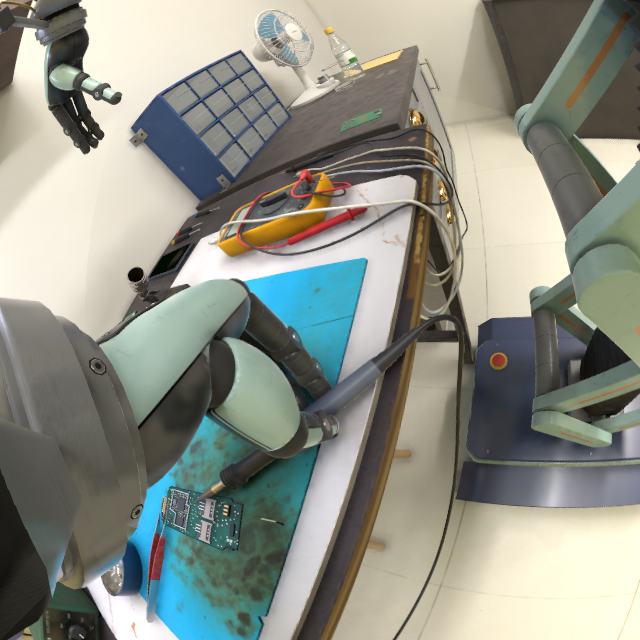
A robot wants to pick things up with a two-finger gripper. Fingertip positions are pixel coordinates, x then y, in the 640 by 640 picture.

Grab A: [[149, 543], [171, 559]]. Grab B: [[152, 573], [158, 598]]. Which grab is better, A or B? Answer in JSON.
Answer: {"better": "A", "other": "slips"}

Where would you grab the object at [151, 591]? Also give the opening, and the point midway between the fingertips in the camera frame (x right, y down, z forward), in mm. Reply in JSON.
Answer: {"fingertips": [[146, 545], [175, 563]], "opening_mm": 50, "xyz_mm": [-139, 204, 177]}

